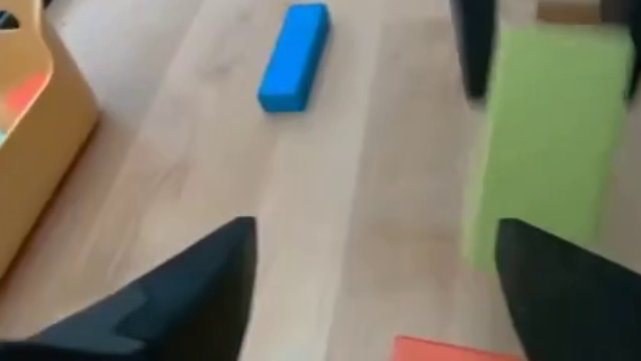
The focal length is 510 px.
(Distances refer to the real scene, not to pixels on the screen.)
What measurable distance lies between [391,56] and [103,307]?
243 millimetres

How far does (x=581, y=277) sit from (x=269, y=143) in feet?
0.69

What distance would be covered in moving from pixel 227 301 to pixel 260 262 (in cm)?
14.8

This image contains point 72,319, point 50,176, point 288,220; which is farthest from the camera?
point 50,176

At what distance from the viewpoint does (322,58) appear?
0.30 metres

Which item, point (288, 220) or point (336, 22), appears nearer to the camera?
point (288, 220)

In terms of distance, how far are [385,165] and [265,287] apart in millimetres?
80

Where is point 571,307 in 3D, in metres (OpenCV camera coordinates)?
(0.040, 0.020, 0.079)

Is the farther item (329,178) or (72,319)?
(329,178)

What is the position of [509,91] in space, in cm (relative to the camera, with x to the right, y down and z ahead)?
(4.5, -2.1, 11.8)

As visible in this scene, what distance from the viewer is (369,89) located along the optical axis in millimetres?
275

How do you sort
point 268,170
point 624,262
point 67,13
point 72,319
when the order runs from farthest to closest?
point 67,13 > point 268,170 > point 624,262 > point 72,319

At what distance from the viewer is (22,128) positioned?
0.847 feet

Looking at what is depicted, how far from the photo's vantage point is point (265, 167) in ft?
0.87

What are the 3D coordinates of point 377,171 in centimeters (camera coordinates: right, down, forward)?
(2.8, -0.4, 24.4)

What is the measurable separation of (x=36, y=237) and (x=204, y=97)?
4.78 inches

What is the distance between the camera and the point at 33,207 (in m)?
0.27

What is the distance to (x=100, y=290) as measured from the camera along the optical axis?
0.815 feet

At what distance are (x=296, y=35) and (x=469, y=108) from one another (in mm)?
111

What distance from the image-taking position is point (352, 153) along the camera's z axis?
0.25 meters

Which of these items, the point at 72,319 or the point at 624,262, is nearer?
the point at 72,319

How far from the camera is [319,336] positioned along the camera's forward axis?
206mm

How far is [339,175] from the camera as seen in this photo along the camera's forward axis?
24.8 centimetres
